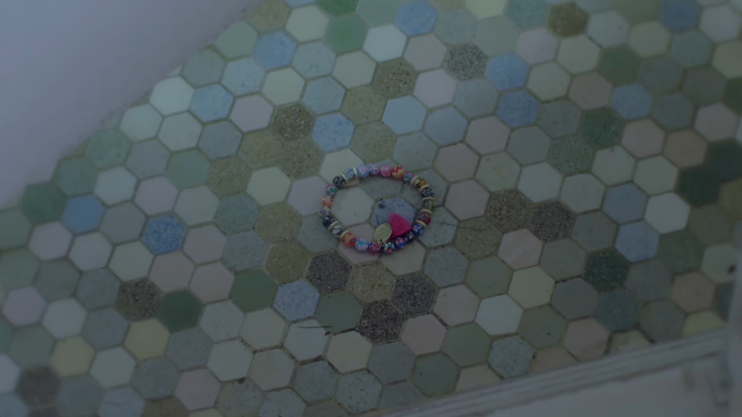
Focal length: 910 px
| object width the beaded bracelet | 68 millimeters. |
| breadth of the cream hexagon tile located at (531, 287) | 28 millimeters. |
| the mint green tile located at (43, 202) width (real) | 25 millimeters. |
